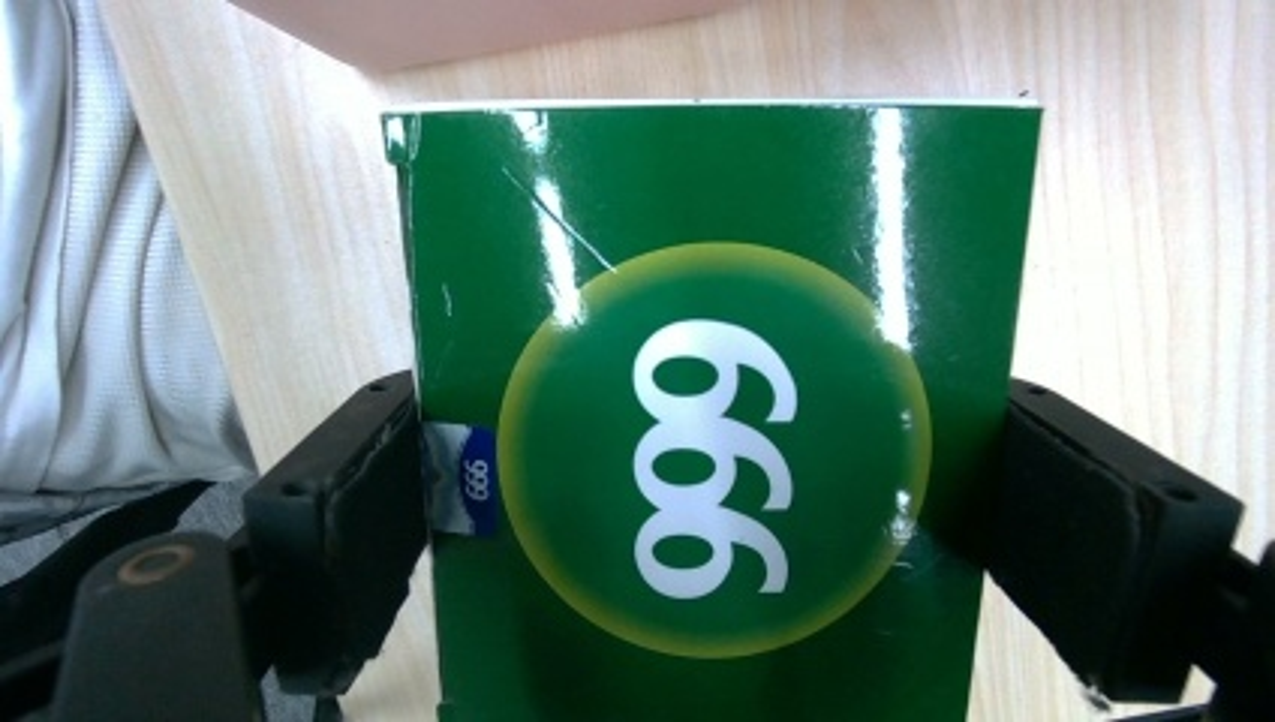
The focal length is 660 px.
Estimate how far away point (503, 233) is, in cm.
6.7
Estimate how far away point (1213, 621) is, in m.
0.058
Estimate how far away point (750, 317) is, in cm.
6.7
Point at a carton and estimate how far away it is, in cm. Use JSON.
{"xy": [723, 452], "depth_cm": 7.0}
